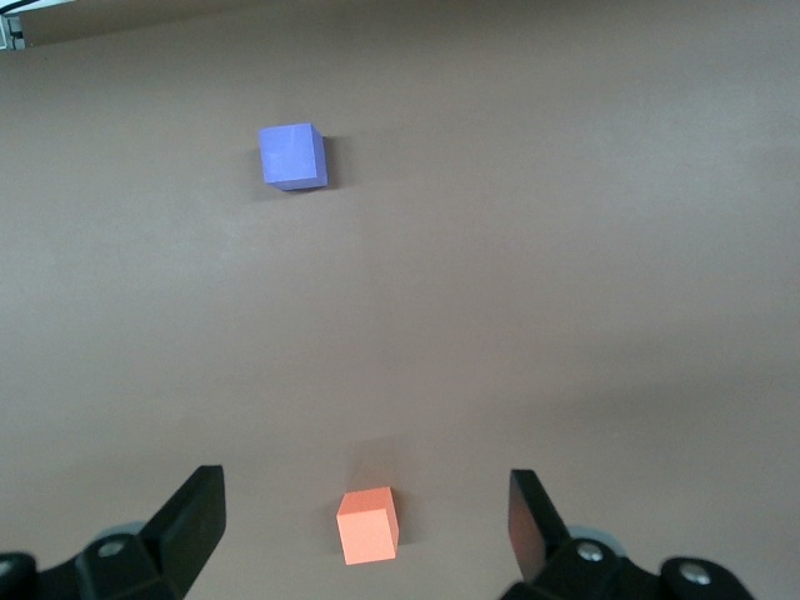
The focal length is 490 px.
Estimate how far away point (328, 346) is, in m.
0.609
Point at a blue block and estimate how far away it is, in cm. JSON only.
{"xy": [293, 149], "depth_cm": 52.6}
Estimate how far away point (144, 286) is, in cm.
61.1
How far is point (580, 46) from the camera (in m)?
0.562
